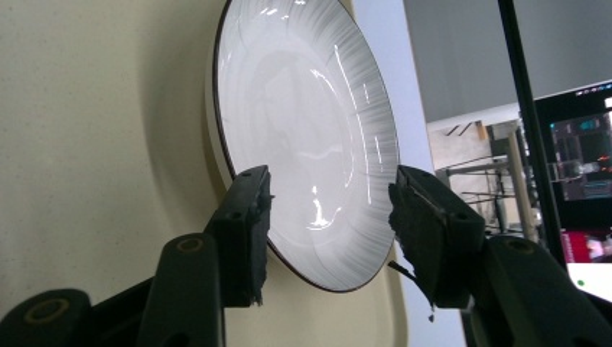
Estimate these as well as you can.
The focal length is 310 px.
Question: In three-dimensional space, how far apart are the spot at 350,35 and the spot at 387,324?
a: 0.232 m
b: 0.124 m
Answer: a: 0.232 m

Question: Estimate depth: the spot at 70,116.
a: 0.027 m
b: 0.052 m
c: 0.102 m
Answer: c: 0.102 m

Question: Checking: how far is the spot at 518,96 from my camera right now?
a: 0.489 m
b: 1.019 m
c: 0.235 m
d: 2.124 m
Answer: b: 1.019 m

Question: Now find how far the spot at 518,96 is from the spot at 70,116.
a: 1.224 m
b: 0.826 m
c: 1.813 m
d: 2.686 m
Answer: a: 1.224 m

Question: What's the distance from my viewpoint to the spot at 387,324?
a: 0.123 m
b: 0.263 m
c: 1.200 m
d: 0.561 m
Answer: b: 0.263 m

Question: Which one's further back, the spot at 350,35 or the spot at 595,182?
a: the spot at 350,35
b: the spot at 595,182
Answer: b: the spot at 595,182

